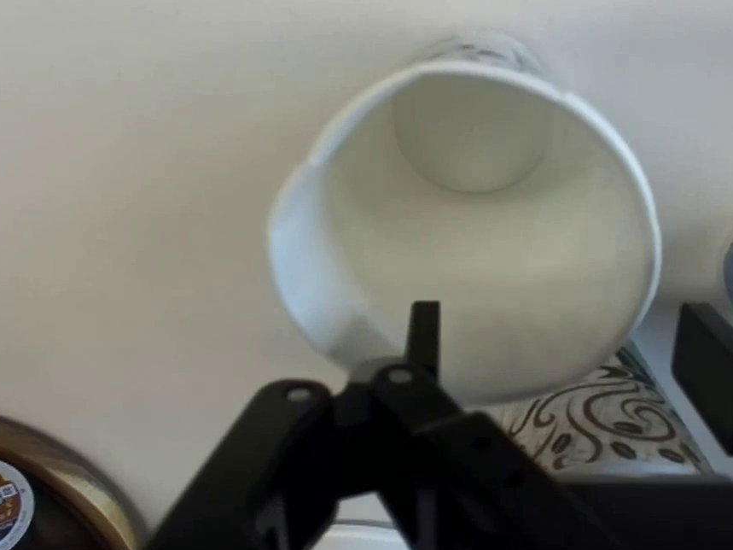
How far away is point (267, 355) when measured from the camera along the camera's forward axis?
304 mm

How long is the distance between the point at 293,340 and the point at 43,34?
6.17 inches

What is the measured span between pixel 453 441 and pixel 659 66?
0.185 m

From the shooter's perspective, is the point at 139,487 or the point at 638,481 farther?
the point at 139,487

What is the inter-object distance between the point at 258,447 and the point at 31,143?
0.225 metres

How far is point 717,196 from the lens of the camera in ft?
0.769

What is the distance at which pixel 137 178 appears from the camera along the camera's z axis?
0.274 metres

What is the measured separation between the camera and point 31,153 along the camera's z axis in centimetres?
27.7

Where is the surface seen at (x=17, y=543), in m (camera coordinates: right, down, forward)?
(-0.156, 0.121, 0.305)

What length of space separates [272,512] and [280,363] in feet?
0.704

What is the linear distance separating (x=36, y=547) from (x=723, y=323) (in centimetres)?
31.3

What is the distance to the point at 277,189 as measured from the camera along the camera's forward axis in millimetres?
265

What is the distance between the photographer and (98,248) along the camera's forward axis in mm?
293

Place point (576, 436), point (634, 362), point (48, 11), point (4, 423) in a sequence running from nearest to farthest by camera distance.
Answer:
point (576, 436), point (634, 362), point (48, 11), point (4, 423)

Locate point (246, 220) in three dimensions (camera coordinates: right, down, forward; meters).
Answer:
(-0.050, -0.023, 0.274)

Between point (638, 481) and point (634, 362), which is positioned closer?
point (638, 481)

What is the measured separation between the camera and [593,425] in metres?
0.184

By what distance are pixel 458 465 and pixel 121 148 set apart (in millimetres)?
226

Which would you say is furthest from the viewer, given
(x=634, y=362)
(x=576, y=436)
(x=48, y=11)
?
(x=48, y=11)

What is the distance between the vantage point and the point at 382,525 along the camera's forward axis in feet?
1.112

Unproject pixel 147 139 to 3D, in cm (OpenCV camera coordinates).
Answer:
(-8.8, -5.5, 26.5)

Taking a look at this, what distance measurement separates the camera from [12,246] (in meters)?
0.300

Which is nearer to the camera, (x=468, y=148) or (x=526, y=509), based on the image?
(x=526, y=509)
